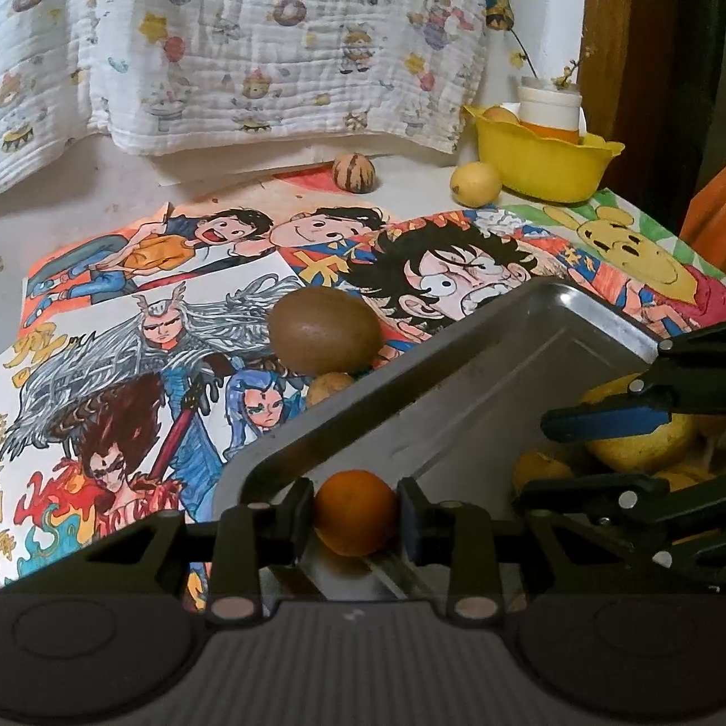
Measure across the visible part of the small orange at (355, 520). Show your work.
Real span ≈ 3.4 cm
Edge pixels: (355, 469), (355, 556)
Span in pixels = 556 - 469 = 87 px
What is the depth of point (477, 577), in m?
0.069
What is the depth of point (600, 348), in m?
0.264
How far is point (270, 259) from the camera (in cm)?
33.9
